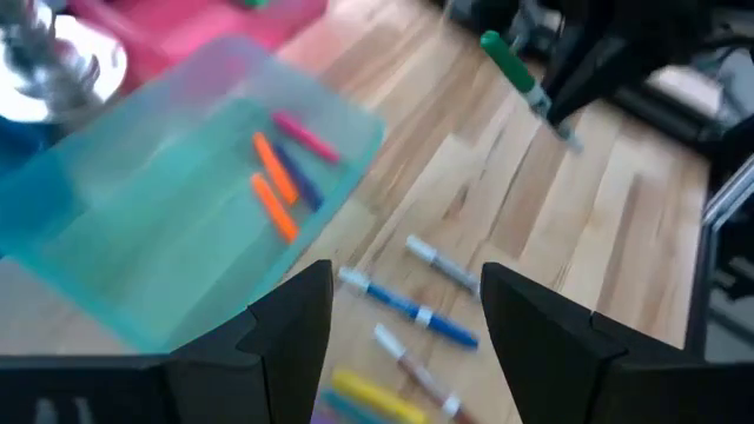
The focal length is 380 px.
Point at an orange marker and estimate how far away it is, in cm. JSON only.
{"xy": [280, 218], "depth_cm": 34.5}
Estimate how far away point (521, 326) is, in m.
0.08
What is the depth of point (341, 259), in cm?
34.9
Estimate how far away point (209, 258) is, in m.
0.33
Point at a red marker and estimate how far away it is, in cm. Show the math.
Position in the image: (284, 119)
Opposite edges: (273, 113), (336, 160)
Size in pixels = √((336 - 273)² + (160 - 113)²) = 79 px
True size ≈ 8.4 cm
Distance from the camera = focal length · true size / size in pixels = 380 · 8.4 / 79 = 40.4 cm
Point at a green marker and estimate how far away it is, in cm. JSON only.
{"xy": [496, 47], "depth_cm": 20.2}
